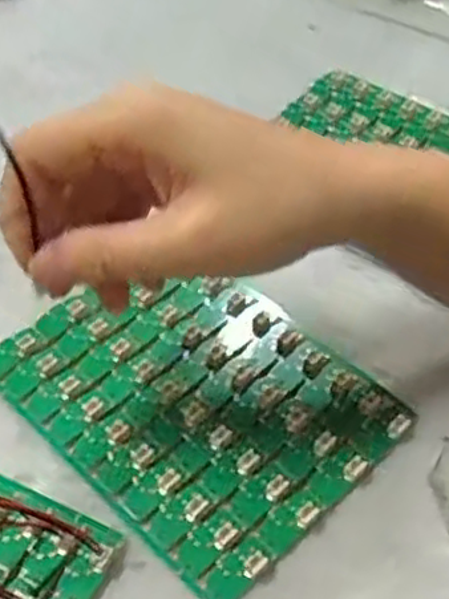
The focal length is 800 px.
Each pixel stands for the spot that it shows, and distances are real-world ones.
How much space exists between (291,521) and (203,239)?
129mm

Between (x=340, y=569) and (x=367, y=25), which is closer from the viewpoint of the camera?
(x=340, y=569)

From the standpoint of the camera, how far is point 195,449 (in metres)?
0.344

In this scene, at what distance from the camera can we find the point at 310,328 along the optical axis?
0.389 metres

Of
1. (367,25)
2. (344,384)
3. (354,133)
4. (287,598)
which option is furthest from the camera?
(367,25)

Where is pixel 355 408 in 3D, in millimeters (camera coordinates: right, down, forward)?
(59, 49, 357)

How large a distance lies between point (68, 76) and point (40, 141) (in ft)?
0.871

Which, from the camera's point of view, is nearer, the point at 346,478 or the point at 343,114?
the point at 346,478

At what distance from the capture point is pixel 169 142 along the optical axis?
269mm

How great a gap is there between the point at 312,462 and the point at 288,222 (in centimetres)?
11.7

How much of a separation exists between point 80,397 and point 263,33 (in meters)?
0.312

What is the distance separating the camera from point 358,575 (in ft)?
1.027

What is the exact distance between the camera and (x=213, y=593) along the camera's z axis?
0.306m

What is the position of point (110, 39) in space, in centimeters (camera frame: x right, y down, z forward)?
(-7.6, -17.4, 55.2)

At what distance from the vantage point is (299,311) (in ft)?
1.287

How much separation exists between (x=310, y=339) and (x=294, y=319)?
0.013 m

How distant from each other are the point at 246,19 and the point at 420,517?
0.378 metres

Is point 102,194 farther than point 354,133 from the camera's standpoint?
No

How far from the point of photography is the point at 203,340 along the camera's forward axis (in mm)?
380

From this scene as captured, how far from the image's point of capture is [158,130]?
0.268 m

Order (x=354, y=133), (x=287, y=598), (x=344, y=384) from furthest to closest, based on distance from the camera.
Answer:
1. (x=354, y=133)
2. (x=344, y=384)
3. (x=287, y=598)

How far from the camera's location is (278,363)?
0.373 m

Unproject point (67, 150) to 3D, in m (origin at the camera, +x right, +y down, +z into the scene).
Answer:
(-0.053, -0.049, 0.272)
